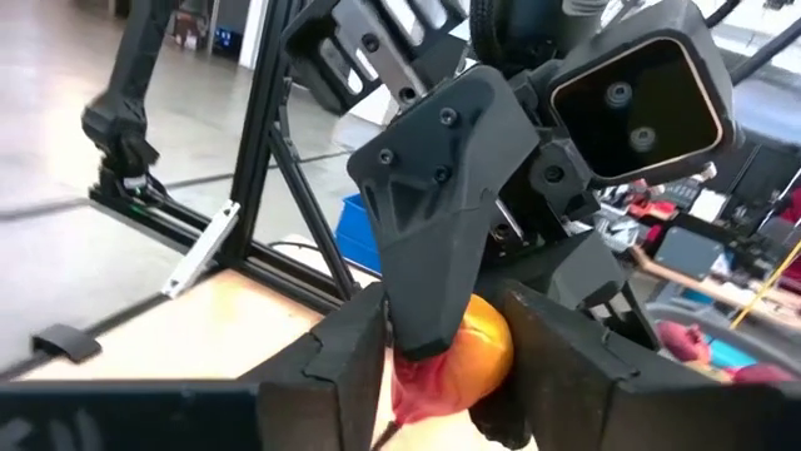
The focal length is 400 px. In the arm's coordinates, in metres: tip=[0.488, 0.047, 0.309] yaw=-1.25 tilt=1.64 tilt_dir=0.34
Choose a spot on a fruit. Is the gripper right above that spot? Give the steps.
Fruit: at (457, 361)
Spot straight below the gripper: (441, 294)
Offset right in the image ≈ 0.003 m
Offset up in the image ≈ -0.024 m
Image right, in the arm's axes = (cos(yaw), sin(yaw)) = (cos(-1.25), sin(-1.25)) = (0.315, -0.949)
Image up, in the arm's axes = (-sin(yaw), cos(yaw)) = (0.949, 0.315)
Move = offset right · image right + offset up · image up = 0.003 · (0.315, -0.949) + (-0.024) · (0.949, 0.315) = (-0.022, -0.010) m
New position = tip + move = (0.488, 0.047) + (-0.022, -0.010) = (0.466, 0.037) m
Distance to move = √((-0.022)² + (-0.010)²) = 0.024 m
Lined up (within 0.02 m)? 0.024 ≥ 0.02, so no
